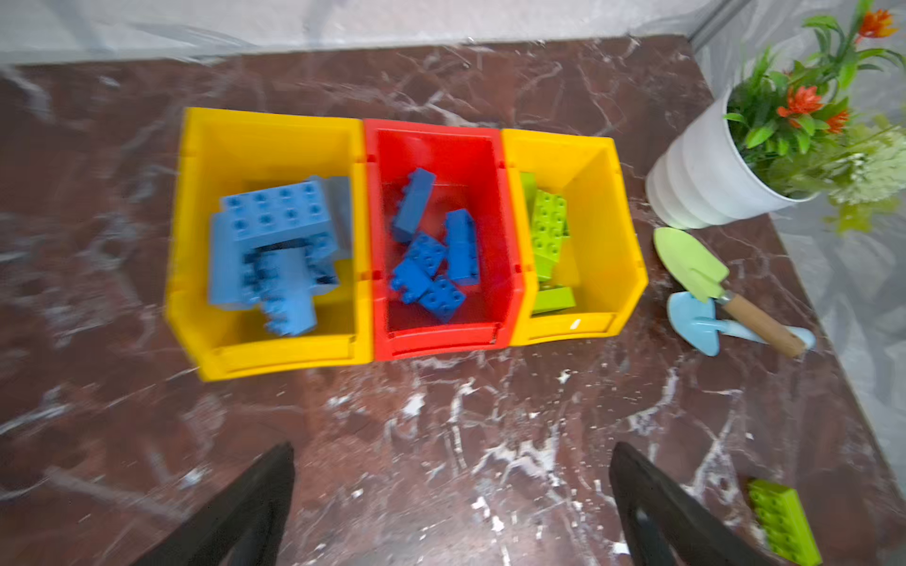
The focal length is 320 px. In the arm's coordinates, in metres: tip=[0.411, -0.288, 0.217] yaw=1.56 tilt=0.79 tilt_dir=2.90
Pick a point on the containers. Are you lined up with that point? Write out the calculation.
Containers: pixel (437, 338)
Spot straight below the gripper: (397, 411)
Offset right in the image ≈ 0.027 m
Offset up in the image ≈ 0.056 m
Image right, in the arm's axes = (cos(yaw), sin(yaw)) = (cos(1.56), sin(1.56)) = (0.011, 1.000)
Image up, in the arm's axes = (-sin(yaw), cos(yaw)) = (-1.000, 0.011)
Move = offset right × image right + offset up × image up = 0.027 × (0.011, 1.000) + 0.056 × (-1.000, 0.011) = (-0.056, 0.028) m
Goal = tip + move = (0.411, -0.288) + (-0.056, 0.028) = (0.355, -0.260) m
Distance to move = √((-0.056)² + 0.028²) = 0.063 m
Lined up (within 0.02 m)? 0.063 ≥ 0.02, so no
